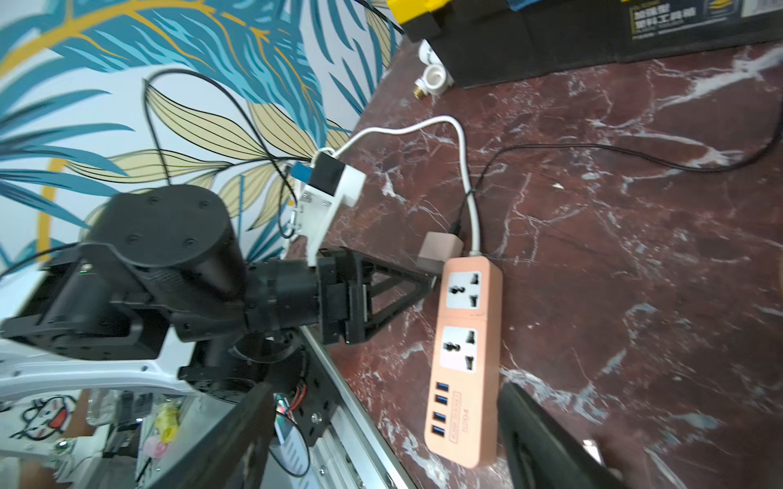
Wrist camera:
<question>Could you estimate how far the power strip at (461,432) is from the fingertips of the gripper? Round it.</question>
<answer>16 centimetres</answer>
